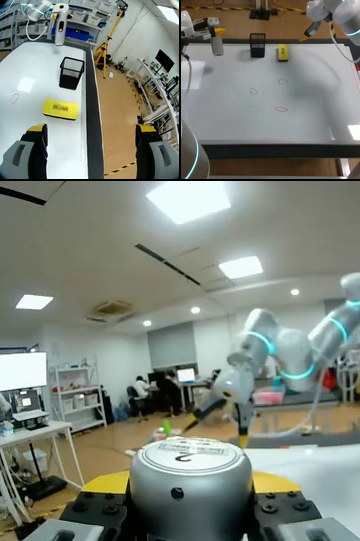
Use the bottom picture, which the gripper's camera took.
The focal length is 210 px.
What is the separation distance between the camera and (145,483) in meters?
0.075

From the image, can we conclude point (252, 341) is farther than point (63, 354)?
No

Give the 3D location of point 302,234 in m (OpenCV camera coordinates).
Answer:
(1.523, -1.679, 2.064)

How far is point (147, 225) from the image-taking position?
75.88 inches

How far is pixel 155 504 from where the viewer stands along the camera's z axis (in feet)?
0.230

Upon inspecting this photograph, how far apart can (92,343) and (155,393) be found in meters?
2.196

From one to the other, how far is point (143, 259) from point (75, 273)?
99.3cm

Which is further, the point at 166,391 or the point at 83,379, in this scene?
the point at 166,391

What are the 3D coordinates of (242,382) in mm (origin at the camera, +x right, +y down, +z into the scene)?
(138, 46, 459)

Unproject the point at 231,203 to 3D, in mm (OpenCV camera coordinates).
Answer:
(468, -1586, 1660)

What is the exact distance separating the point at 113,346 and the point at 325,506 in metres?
5.874

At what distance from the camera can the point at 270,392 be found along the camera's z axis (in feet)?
5.500

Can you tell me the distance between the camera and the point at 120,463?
2472 millimetres

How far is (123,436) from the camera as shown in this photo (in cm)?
380.4

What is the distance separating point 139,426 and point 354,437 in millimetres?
4405

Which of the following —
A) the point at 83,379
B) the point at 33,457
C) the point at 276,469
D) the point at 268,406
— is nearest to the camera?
the point at 276,469

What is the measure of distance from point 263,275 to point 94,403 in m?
4.496

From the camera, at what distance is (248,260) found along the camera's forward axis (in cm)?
287.0

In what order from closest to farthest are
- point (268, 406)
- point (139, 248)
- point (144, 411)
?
point (268, 406) < point (139, 248) < point (144, 411)

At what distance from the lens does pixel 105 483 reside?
8.8cm

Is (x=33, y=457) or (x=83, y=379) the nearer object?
(x=33, y=457)

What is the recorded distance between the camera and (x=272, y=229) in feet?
6.789

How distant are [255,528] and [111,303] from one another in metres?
4.376
